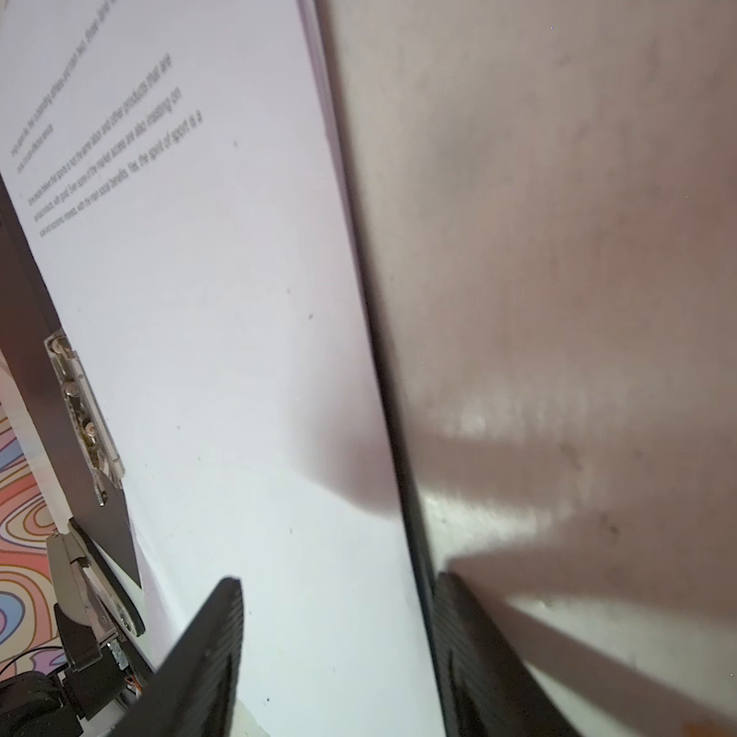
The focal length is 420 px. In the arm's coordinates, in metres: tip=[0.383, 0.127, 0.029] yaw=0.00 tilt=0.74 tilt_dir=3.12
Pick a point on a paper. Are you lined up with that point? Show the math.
Paper: at (153, 99)
Where the gripper would land, going straight down: (375, 552)
Gap right in the picture ~ -0.069 m
Gap up in the picture ~ 0.095 m
Picture right, in the arm's axes = (cos(yaw), sin(yaw)) = (cos(0.00), sin(0.00)) = (1.000, 0.000)
Picture up, in the arm's axes = (-sin(yaw), cos(yaw)) = (0.000, 1.000)
Move = gap right * picture right + gap up * picture up = -0.069 * (1.000, 0.000) + 0.095 * (0.000, 1.000) = (-0.069, 0.095) m
Goal = tip + move = (0.383, 0.127) + (-0.069, 0.095) = (0.314, 0.222) m
Distance to move = sqrt((-0.069)**2 + 0.095**2) = 0.117 m
Lined up (within 0.02 m)? 0.117 >= 0.02, so no
